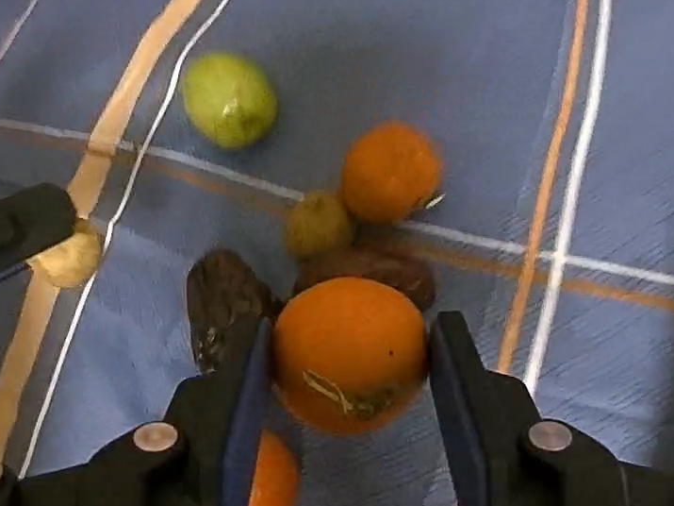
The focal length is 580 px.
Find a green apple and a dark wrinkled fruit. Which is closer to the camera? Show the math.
Green apple: pixel (229, 95), depth ≈ 23.2 cm
Dark wrinkled fruit: pixel (223, 291), depth ≈ 19.7 cm
Compare the depths: 19.7 < 23.2
Closer to the camera: dark wrinkled fruit
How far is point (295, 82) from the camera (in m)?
0.26
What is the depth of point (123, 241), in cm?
25.8
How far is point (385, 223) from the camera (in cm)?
20.9
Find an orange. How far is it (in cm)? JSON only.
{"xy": [349, 342], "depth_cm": 10.9}
